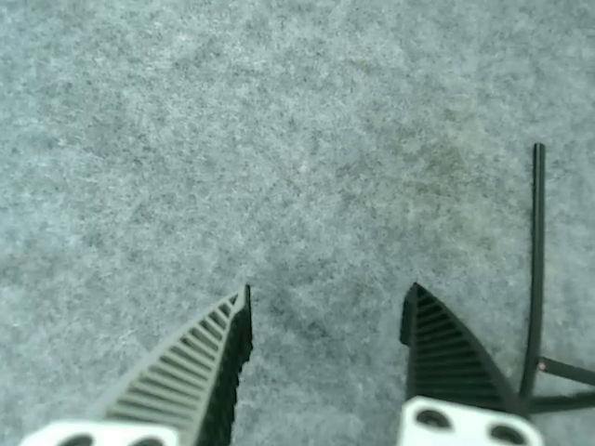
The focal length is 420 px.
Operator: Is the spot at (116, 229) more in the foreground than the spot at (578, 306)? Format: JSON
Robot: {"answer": true}
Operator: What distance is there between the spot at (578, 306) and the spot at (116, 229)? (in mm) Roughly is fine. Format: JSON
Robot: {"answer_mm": 181}
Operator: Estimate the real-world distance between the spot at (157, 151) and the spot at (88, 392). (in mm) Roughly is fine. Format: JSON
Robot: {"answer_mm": 85}
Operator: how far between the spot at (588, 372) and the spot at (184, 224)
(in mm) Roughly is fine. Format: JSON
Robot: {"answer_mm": 167}
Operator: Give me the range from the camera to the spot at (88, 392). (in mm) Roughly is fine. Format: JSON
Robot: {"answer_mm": 140}
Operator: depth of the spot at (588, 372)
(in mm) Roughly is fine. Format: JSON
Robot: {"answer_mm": 166}
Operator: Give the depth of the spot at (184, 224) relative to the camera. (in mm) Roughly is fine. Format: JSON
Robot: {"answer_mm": 151}
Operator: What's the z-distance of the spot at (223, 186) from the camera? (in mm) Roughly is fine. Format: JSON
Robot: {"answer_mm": 154}
